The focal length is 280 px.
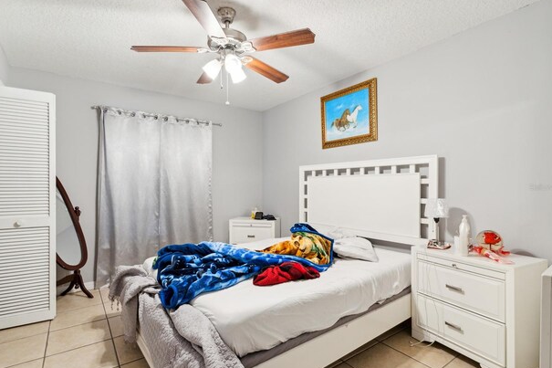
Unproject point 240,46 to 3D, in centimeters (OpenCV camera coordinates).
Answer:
(-26, -101, 209)

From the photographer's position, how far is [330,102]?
3514 mm

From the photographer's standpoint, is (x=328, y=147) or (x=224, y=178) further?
(x=224, y=178)

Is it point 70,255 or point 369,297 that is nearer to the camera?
point 369,297

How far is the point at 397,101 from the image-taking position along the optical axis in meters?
2.87

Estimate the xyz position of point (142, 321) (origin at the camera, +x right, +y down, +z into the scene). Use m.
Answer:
(-0.84, 0.87, 1.74)

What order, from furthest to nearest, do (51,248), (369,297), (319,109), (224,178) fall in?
(224,178) > (319,109) > (51,248) > (369,297)

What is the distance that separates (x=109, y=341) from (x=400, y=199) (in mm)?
2793

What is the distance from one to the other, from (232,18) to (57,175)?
2666mm

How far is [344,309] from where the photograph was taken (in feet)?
5.95

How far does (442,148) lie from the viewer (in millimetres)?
2530

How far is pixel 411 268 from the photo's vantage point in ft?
7.59

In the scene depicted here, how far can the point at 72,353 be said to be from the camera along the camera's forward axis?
202 cm

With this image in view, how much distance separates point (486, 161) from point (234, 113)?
3.33 metres

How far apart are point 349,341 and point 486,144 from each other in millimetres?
1833

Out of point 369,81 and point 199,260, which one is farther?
point 369,81

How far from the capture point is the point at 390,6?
2.05 m

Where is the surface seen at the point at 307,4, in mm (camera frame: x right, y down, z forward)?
(217, -1264, 2004)

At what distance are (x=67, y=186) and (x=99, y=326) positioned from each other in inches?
66.4

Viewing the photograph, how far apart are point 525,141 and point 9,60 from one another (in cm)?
464

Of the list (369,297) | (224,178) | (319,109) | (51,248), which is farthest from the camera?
(224,178)

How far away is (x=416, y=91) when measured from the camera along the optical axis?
2.72m

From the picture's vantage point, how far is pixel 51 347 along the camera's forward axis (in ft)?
6.90
